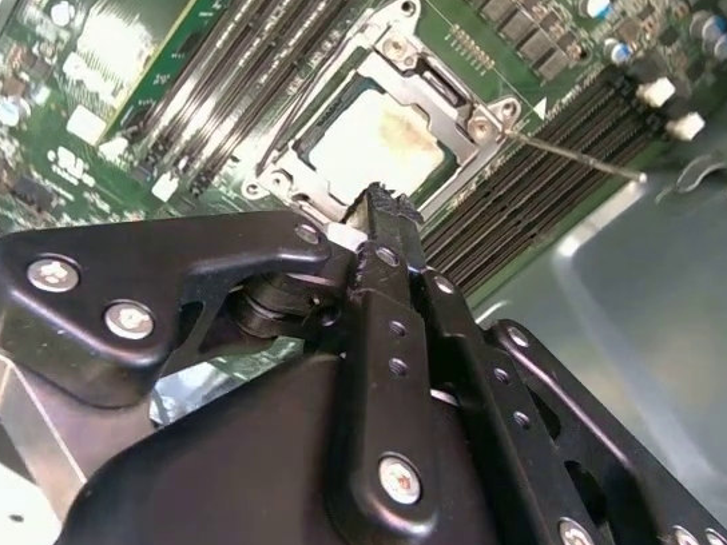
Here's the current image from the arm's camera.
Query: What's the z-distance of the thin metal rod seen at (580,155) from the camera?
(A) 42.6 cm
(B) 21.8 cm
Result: B
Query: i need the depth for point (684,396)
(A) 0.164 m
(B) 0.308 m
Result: A
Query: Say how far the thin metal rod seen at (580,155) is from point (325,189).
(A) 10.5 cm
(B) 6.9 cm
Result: A
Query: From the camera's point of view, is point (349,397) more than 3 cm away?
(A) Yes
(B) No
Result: A
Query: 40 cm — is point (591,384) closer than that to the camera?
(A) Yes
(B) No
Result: A
